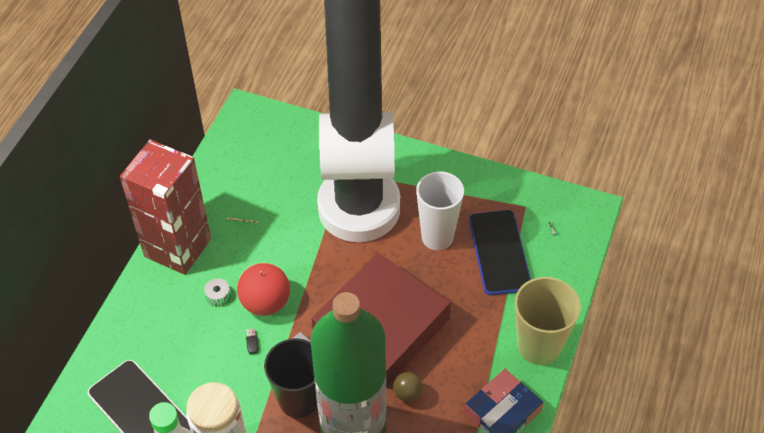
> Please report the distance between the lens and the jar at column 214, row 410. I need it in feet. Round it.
approx. 5 feet
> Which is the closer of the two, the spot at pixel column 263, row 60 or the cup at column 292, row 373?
the cup at column 292, row 373
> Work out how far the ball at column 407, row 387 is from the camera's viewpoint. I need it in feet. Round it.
approx. 5 feet
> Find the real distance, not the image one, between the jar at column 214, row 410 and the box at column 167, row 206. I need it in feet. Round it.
approx. 1 foot
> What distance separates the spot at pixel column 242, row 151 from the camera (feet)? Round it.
approx. 6 feet
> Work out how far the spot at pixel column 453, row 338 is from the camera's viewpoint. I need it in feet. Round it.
approx. 5 feet
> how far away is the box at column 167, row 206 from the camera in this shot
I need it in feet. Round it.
approx. 5 feet
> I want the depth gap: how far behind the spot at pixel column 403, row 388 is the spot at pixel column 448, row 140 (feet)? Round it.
approx. 5 feet
